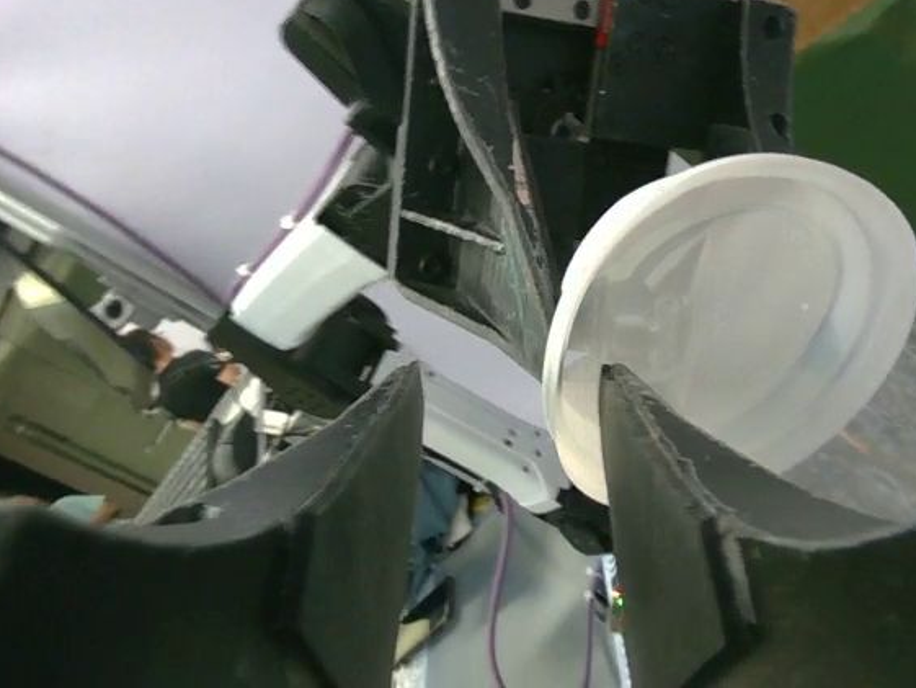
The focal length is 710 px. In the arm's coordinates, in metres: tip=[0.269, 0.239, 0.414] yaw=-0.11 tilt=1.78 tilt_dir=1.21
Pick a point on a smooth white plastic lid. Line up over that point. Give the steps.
Smooth white plastic lid: at (738, 288)
Going straight down, the gripper lands at: (542, 398)
Error right in the image ≈ 0.041 m
Error up in the image ≈ 0.021 m
Image right, in the arm's axes = (cos(yaw), sin(yaw)) = (cos(-0.11), sin(-0.11)) = (0.994, -0.110)
Image up, in the arm's axes = (-sin(yaw), cos(yaw)) = (0.110, 0.994)
Move = error right · image right + error up · image up = 0.041 · (0.994, -0.110) + 0.021 · (0.110, 0.994) = (0.043, 0.016) m
Goal = tip + move = (0.269, 0.239) + (0.043, 0.016) = (0.312, 0.255) m
Distance to move = √(0.043² + 0.016²) = 0.046 m
Lined up already (within 0.02 m)? 0.046 ≥ 0.02, so no
